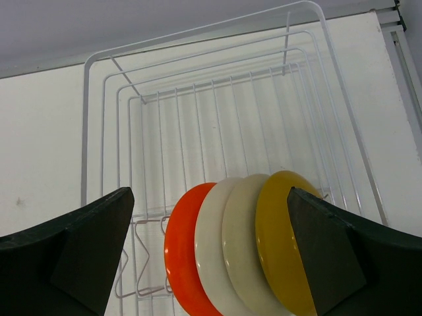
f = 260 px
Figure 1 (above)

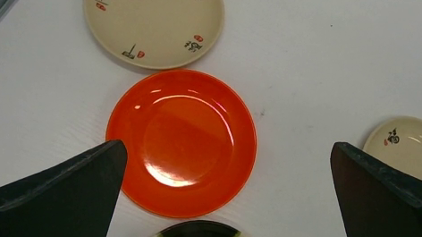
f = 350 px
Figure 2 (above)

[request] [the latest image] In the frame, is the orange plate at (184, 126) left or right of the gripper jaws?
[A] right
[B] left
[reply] B
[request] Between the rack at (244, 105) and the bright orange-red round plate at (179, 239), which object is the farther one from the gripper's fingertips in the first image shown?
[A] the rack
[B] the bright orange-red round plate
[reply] A
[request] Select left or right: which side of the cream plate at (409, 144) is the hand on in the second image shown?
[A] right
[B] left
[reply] B
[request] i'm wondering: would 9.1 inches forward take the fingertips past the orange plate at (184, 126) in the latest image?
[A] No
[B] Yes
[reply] B
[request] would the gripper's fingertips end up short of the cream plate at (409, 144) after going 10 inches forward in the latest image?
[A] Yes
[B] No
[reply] B
